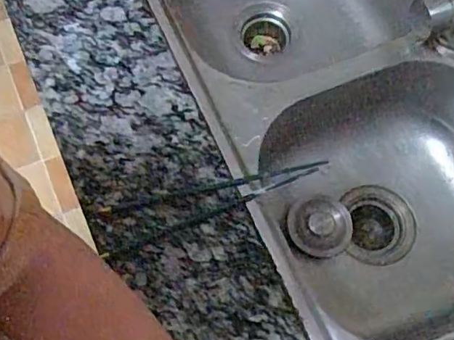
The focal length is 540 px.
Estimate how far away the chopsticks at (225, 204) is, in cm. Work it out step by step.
Opposite edges: (102, 254), (327, 162)
Actual size: about 25.1 cm
Size in pixels = sqrt((327 - 102)^2 + (254 - 162)^2) = 243 px
Distance from the camera = focal length * actual size / size in pixels = 540 * 25.1 / 243 = 55.8 cm
